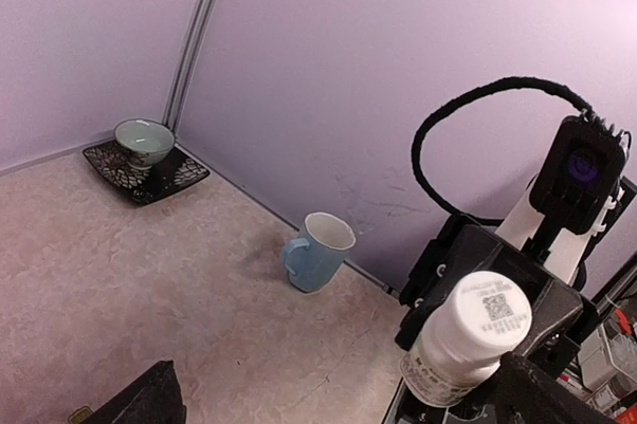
### Which way should you move, and how far in each direction, so you point directly at the white pill bottle (millimetres)?
39mm right, 18mm up

### Checking alignment with the pale blue ceramic mug: does the arm go left or right?
left

### Distance of the pale blue ceramic mug from the lens (millimetres)?
537mm

